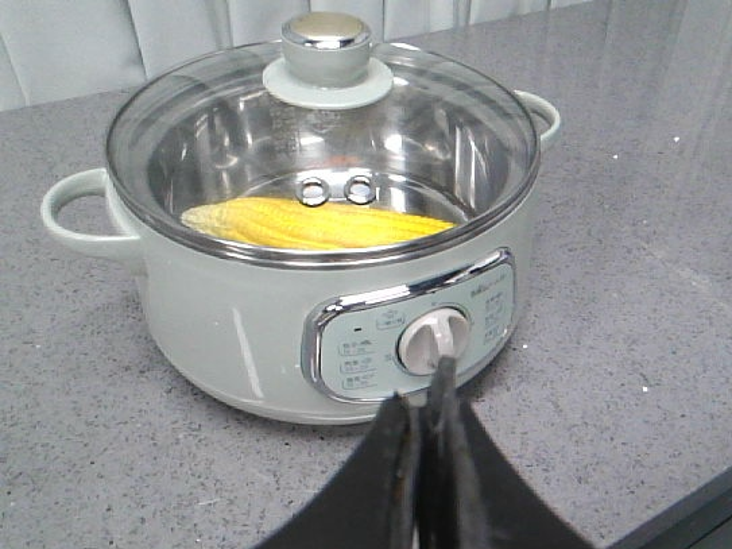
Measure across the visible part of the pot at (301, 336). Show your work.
True span ≈ 20.5 cm
Edges: (220, 400), (372, 44)
Apparent span = √((372 - 220)² + (400 - 44)²) = 387 px
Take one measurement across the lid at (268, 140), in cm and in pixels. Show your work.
True span ≈ 23.0 cm
Edges: (108, 140), (537, 140)
Apparent span = 537 - 108 = 429 px
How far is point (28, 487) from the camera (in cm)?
35.2
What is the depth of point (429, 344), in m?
0.32
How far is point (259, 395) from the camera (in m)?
0.35
